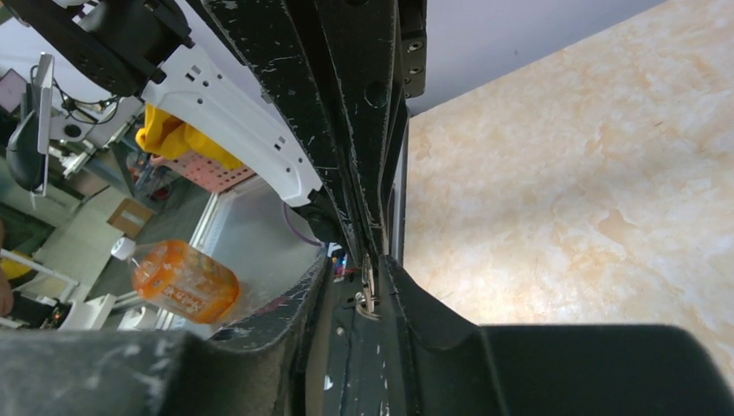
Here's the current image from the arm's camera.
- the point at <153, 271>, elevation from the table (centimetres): 15
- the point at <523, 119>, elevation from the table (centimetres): 0
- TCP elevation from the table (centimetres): 27
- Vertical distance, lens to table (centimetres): 37
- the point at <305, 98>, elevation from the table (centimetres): 33
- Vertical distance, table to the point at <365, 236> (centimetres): 27
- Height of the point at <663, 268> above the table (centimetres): 0
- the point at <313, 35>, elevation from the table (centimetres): 34
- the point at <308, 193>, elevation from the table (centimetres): 16
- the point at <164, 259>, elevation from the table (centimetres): 15
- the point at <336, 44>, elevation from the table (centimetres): 34
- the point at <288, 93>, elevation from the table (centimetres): 33
